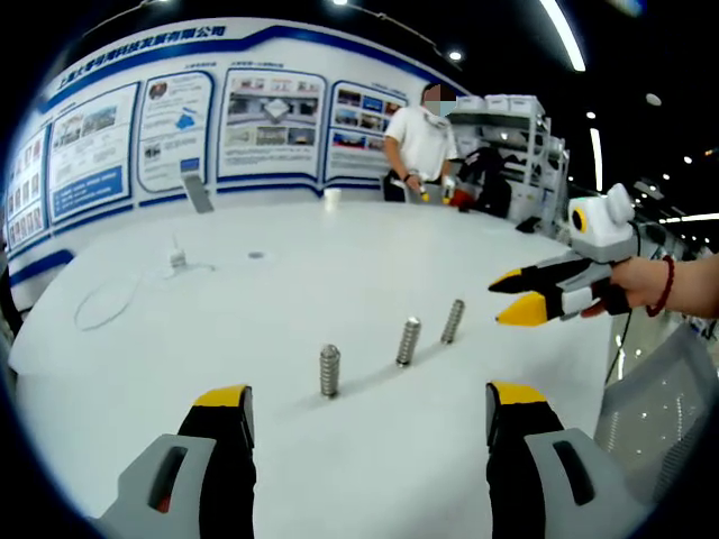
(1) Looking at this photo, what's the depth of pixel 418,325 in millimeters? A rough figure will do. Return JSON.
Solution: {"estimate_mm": 217}
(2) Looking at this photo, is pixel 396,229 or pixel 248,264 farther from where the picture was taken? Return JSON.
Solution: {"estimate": "pixel 396,229"}
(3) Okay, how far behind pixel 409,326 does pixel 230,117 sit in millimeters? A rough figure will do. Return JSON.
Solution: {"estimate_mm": 1217}
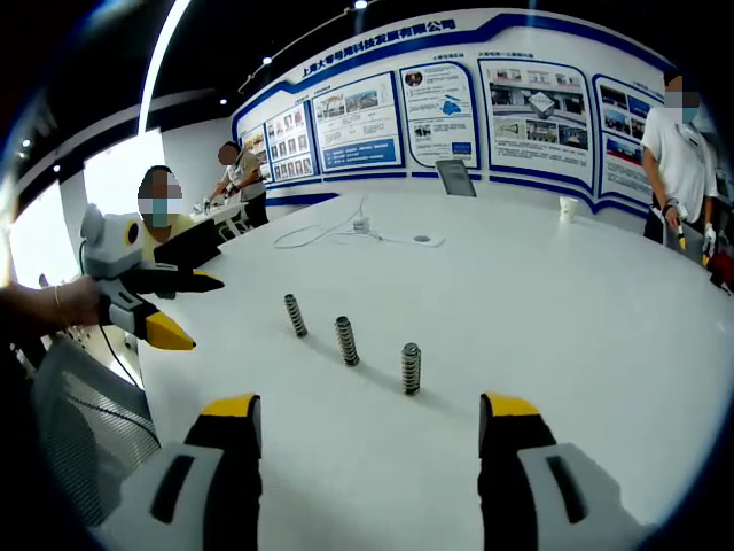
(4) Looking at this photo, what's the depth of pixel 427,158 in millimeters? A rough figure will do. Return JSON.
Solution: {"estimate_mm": 2041}
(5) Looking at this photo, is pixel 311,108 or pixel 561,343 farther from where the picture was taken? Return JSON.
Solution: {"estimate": "pixel 311,108"}
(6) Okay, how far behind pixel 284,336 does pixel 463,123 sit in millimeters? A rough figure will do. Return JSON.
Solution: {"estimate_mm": 1353}
